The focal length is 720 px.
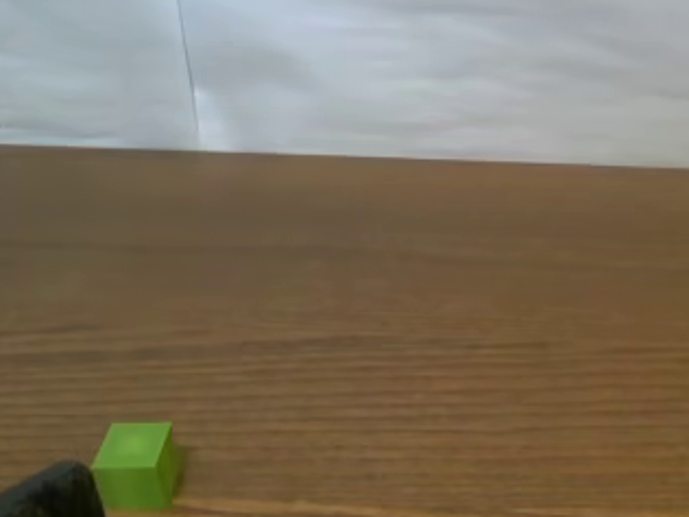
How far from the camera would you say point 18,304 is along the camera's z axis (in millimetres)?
467

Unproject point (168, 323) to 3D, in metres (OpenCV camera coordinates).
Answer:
(-0.102, 0.039, 0.439)

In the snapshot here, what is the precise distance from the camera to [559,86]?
58.9 centimetres

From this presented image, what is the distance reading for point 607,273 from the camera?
460 mm

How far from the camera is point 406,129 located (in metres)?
0.632

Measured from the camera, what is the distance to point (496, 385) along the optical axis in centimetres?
37.1

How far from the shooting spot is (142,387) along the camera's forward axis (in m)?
0.391

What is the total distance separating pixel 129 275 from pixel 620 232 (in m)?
0.343

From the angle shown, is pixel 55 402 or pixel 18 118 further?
pixel 18 118

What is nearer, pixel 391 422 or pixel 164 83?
pixel 391 422

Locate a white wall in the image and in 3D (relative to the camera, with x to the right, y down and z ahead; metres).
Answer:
(629,18), at (0.227, -0.192, 0.551)

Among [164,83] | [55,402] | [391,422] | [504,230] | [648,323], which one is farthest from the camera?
[164,83]

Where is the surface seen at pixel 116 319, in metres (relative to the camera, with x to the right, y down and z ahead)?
(-0.133, 0.037, 0.447)

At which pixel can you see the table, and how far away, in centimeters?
(629, 323), 41.0 centimeters

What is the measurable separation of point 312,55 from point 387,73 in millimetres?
63

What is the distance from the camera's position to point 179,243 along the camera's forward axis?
0.524 meters

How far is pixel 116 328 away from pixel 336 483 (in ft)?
0.604

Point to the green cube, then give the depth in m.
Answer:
(138, 465), 0.309 m

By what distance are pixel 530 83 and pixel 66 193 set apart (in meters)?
0.386

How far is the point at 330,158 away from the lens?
0.647m
